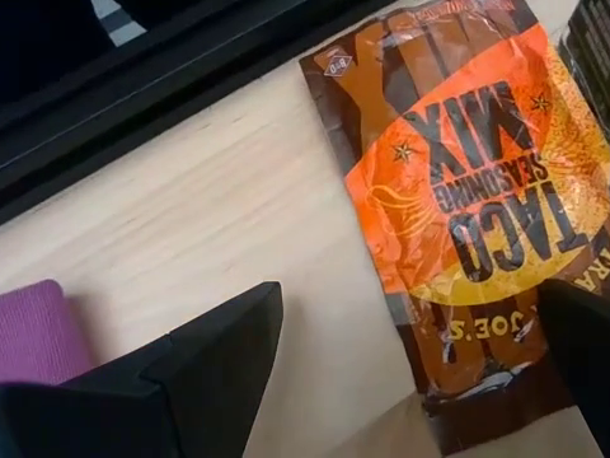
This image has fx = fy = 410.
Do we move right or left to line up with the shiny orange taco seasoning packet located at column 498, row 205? I'd say right.
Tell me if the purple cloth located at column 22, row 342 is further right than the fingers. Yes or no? no
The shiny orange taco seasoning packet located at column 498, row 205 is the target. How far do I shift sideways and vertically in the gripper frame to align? The gripper should go 24 millimetres to the right and 26 millimetres up.
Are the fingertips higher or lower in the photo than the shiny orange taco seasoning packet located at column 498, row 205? In the photo, the fingertips appear lower than the shiny orange taco seasoning packet located at column 498, row 205.
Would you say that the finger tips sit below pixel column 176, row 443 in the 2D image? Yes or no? No.
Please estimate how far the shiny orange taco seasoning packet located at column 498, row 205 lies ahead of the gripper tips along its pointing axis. Looks like 6 millimetres.
